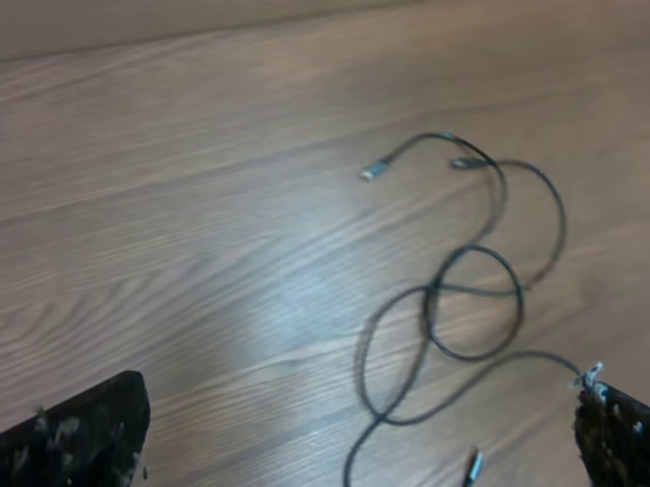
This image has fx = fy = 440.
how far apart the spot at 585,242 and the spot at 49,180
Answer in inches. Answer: about 24.3 in
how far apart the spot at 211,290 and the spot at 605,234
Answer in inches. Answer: about 19.5 in
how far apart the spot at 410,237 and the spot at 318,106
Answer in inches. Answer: about 7.5 in
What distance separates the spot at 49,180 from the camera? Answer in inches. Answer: about 18.2 in
